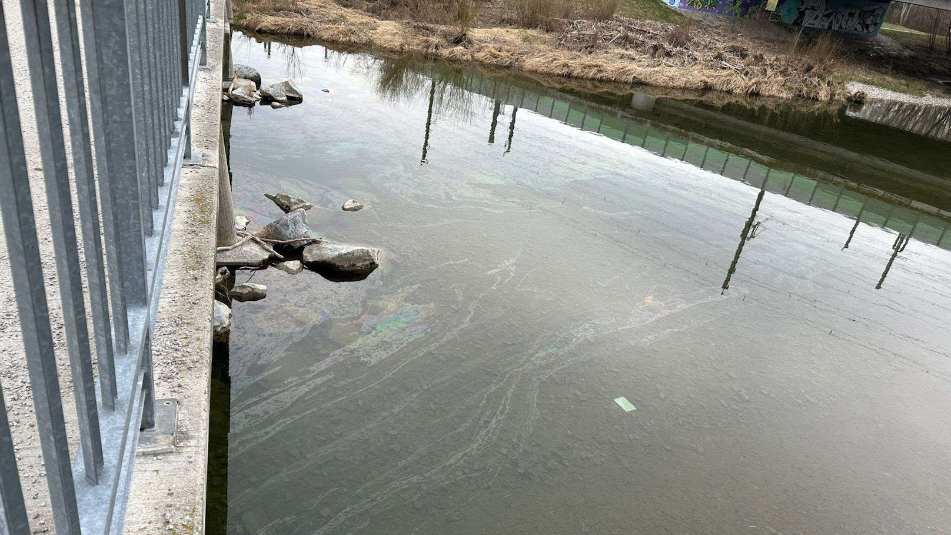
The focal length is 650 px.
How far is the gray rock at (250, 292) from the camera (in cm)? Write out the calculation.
Opposite edges: (228, 293), (267, 290)
Real size ≈ 29.9 cm
Size in pixels = √((267 − 228)² + (293 − 290)²) = 39 px
Distance = focal length × real size ÷ size in pixels = 650 × 29.9 ÷ 39 = 498.3 cm
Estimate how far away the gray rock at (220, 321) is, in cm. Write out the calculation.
Opposite edges: (222, 302), (220, 342)
Real size ≈ 27.5 cm
Size in pixels = √((222 − 220)² + (342 − 302)²) = 40 px
Distance = focal length × real size ÷ size in pixels = 650 × 27.5 ÷ 40 = 446.9 cm
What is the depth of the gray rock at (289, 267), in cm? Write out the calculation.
Opposite edges: (274, 266), (304, 266)
Real size ≈ 24.4 cm
Size in pixels = 304 − 274 = 30 px
Distance = focal length × real size ÷ size in pixels = 650 × 24.4 ÷ 30 = 528.7 cm
